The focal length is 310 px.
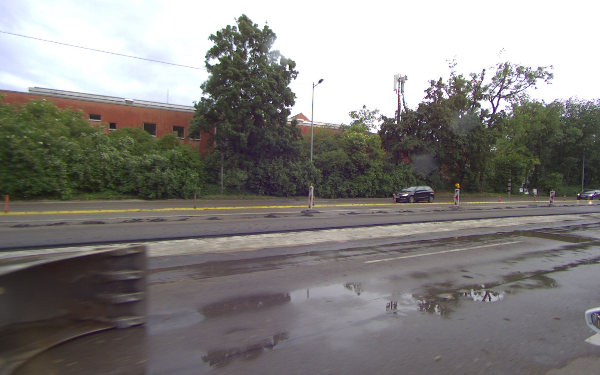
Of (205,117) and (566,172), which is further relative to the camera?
(566,172)

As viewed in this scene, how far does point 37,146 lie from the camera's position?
17744mm

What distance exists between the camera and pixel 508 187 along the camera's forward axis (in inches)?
1800

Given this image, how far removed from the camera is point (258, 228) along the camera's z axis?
9.49 meters

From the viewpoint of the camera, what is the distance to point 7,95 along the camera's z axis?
24.1m

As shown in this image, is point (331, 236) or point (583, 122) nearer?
point (331, 236)

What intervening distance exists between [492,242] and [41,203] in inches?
781

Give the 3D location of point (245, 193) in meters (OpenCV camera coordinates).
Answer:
(-4.52, 0.27, 24.41)

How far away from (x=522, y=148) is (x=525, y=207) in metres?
35.7

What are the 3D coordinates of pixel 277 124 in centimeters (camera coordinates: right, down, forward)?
(-208, -519, 2539)

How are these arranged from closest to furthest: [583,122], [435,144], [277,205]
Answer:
[277,205], [435,144], [583,122]

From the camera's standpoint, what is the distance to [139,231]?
329 inches

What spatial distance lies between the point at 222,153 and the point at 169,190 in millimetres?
5754

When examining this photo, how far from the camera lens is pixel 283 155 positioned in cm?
2884

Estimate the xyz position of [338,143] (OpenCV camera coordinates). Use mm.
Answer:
(3501, -4298, 29749)

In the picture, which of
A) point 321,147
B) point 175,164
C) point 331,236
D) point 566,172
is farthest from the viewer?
point 566,172

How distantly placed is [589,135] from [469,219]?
65.9m

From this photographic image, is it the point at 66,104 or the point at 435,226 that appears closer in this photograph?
the point at 435,226

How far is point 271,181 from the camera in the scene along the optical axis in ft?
84.7

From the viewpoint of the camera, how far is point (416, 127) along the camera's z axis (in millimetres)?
36275

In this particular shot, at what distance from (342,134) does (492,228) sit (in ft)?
67.3

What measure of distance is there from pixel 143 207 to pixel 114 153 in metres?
8.65

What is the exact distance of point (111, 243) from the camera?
726 centimetres
